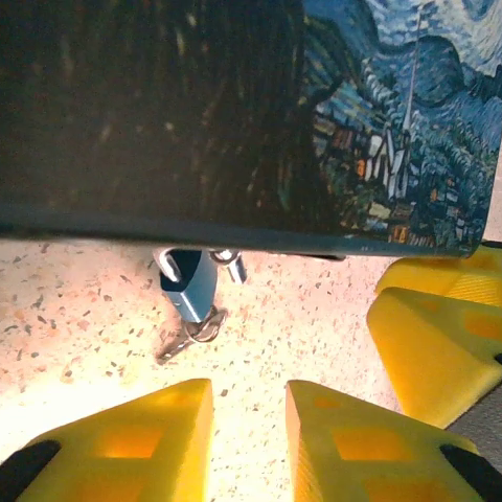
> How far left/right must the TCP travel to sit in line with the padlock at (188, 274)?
1.7 centimeters left
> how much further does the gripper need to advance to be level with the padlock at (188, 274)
3.2 centimeters
